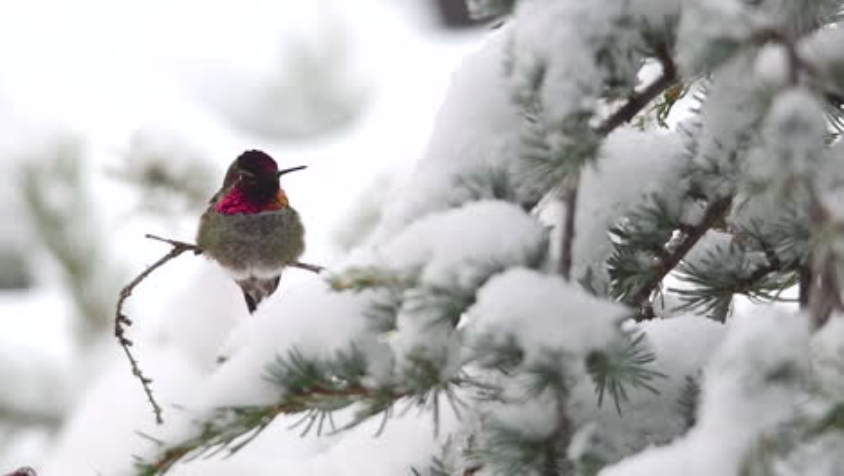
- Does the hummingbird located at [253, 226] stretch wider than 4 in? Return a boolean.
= false
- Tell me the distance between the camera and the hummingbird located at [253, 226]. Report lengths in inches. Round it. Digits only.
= 35
